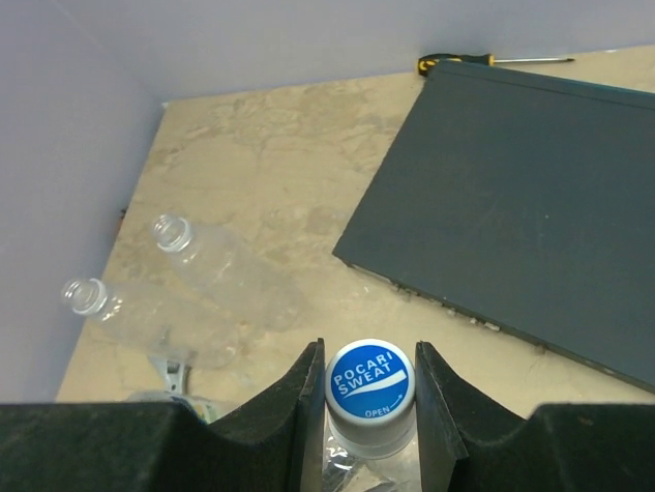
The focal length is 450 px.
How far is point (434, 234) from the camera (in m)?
0.48
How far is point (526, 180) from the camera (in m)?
0.47
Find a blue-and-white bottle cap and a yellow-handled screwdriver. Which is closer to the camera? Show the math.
Blue-and-white bottle cap: pixel (369, 370), depth ≈ 13.2 cm
Yellow-handled screwdriver: pixel (427, 61), depth ≈ 59.4 cm
Compare the depths: 13.2 < 59.4
Closer to the camera: blue-and-white bottle cap
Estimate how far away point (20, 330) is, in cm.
59.0
